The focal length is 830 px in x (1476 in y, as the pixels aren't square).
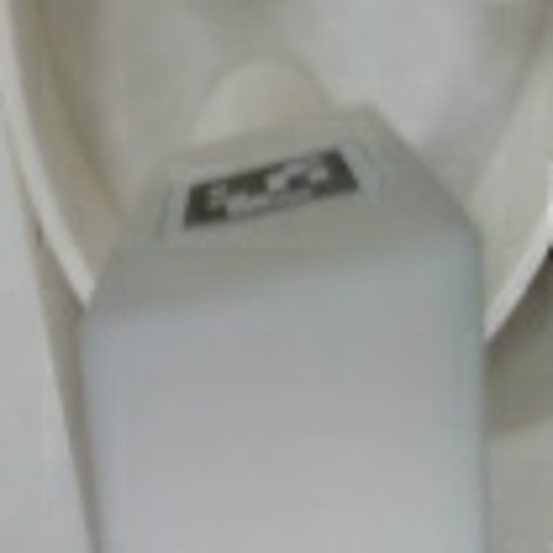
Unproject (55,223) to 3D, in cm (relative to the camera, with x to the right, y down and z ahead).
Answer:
(-3.7, -0.5, 13.8)

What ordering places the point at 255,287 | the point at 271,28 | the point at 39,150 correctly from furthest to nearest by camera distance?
1. the point at 271,28
2. the point at 39,150
3. the point at 255,287

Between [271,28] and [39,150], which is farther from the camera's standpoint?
[271,28]

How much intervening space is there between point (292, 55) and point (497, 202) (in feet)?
0.137

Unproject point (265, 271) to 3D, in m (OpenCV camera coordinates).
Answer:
(-0.001, 0.000, 0.076)

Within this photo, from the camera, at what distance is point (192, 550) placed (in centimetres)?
7.9

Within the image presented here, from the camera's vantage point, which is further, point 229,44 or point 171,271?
point 229,44

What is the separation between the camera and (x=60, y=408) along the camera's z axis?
0.490 ft

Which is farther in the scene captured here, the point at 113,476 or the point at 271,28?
the point at 271,28

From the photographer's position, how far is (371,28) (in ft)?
0.520

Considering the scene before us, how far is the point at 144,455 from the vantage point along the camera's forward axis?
0.076m

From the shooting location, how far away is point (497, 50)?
0.528 feet

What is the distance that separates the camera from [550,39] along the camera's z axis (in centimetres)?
15.5

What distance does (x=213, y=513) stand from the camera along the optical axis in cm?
7.9

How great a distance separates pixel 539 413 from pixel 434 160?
33 millimetres

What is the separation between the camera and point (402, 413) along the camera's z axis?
0.078 meters

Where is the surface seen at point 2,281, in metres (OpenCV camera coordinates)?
(-0.047, 0.001, 0.141)

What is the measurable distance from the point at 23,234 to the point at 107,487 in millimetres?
70

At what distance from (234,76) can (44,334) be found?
0.045 meters

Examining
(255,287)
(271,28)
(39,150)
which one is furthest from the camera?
(271,28)

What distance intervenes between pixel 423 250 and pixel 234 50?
8.9cm

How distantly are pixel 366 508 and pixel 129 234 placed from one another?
0.035 metres

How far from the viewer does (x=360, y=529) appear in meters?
0.081
